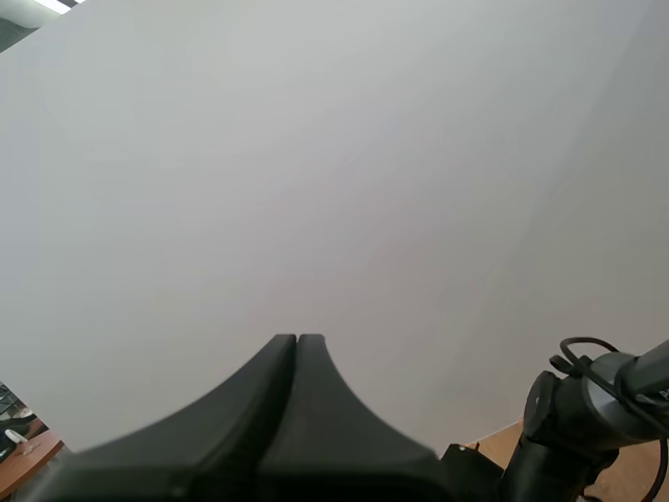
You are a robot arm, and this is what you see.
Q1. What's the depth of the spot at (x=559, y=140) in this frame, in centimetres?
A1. 50.8 cm

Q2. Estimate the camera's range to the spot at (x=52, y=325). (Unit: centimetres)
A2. 55.3 cm

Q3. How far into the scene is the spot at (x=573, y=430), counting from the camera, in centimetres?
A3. 32.9 cm

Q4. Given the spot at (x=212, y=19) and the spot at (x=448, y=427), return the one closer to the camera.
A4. The spot at (x=212, y=19)

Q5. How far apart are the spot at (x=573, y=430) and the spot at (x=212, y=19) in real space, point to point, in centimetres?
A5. 54.0 cm

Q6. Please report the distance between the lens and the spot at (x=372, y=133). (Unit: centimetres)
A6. 49.5 cm

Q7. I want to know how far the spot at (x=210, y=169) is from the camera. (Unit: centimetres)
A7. 50.0 cm

